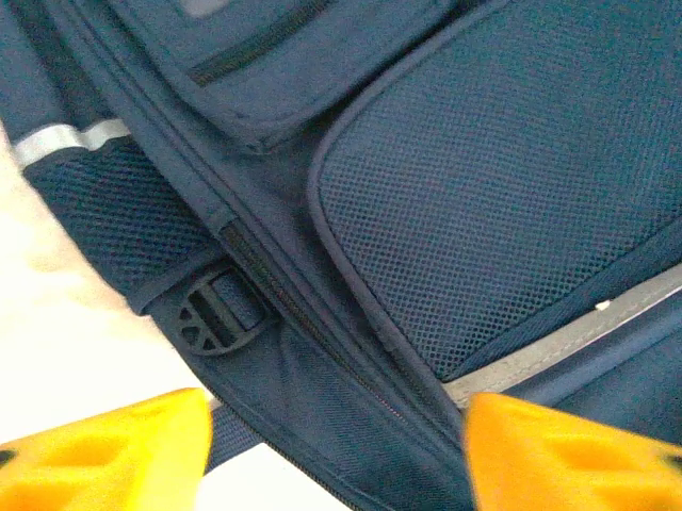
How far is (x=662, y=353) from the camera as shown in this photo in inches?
6.44

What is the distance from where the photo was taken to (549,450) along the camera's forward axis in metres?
0.066

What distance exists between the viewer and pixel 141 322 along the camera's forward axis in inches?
7.82

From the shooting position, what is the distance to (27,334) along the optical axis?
0.190 m

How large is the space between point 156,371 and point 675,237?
22.8 centimetres

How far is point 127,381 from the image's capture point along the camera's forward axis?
193mm

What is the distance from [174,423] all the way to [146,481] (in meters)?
0.012

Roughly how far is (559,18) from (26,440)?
0.206 metres

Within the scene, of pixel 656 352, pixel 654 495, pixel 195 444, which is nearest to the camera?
pixel 654 495

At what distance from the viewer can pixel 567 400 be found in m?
0.161

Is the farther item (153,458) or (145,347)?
(145,347)

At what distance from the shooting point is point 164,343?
0.198 m

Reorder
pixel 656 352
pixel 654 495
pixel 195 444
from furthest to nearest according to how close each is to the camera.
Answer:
pixel 656 352 → pixel 195 444 → pixel 654 495

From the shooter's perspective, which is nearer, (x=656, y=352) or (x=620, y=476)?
(x=620, y=476)

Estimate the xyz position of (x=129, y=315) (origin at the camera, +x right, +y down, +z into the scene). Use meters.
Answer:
(-0.097, 0.027, 0.198)

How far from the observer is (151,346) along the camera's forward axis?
19.7 centimetres

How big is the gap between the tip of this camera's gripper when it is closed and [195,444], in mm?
31

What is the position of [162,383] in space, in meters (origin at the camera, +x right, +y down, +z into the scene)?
(-0.080, 0.058, 0.195)

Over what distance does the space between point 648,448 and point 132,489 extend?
0.079 m

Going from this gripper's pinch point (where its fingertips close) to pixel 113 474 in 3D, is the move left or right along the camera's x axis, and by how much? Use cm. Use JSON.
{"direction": "left", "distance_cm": 3.2}

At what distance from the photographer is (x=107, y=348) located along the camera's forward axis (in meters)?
0.194

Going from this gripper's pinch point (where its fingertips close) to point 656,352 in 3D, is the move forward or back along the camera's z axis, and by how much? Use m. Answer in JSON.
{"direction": "forward", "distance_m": 0.070}

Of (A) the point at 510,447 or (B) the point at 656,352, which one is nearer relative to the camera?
(A) the point at 510,447

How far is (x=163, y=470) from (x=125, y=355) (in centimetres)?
14.4

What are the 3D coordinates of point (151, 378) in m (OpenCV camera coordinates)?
(-0.085, 0.056, 0.195)

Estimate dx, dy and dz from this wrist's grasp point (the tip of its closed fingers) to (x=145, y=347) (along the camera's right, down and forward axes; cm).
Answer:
(-9.0, 0.8, 10.3)
